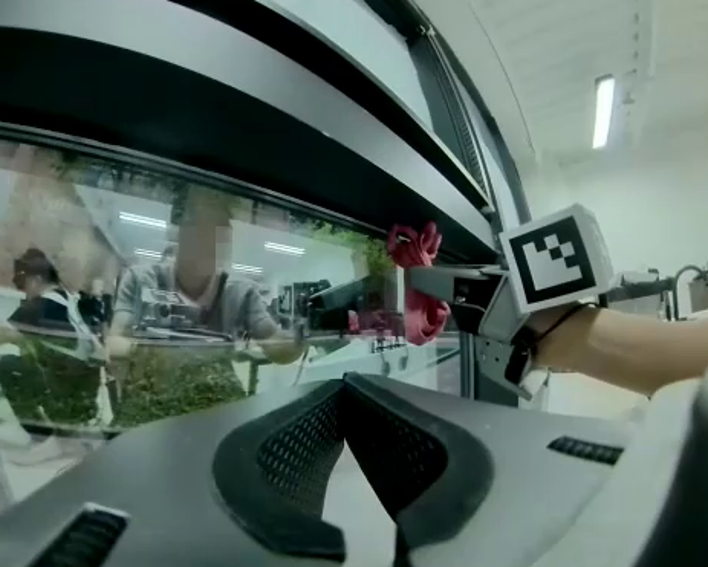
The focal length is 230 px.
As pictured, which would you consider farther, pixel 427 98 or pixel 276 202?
pixel 427 98

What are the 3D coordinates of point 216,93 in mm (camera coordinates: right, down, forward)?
(-68, -94, 81)

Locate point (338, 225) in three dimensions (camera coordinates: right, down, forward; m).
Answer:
(-0.017, -0.067, 0.257)

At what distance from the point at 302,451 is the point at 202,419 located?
0.037 metres

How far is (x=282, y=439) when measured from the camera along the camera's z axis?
65 millimetres

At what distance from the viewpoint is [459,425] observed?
0.065 meters

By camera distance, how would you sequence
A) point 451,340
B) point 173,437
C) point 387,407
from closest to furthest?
point 173,437 → point 387,407 → point 451,340

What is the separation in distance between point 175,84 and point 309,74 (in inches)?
3.39

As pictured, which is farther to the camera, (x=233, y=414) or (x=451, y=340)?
(x=451, y=340)

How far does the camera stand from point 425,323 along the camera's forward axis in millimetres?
267

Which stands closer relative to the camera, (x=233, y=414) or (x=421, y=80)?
(x=233, y=414)

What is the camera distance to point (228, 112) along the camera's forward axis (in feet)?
0.309

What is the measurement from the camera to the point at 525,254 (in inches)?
5.72

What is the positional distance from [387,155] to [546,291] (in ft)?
0.510

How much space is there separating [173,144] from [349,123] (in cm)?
11.9

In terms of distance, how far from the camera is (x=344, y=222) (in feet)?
0.821

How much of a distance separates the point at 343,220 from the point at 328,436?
20.6 cm

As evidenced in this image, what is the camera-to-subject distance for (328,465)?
0.091m

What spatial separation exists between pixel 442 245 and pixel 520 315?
0.218m

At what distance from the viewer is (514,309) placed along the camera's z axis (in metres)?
0.160

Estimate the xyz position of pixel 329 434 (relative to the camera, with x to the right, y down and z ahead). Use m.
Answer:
(-0.010, 0.067, 0.092)

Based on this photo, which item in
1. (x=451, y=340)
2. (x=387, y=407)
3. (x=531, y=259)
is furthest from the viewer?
(x=451, y=340)

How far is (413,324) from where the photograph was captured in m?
0.265
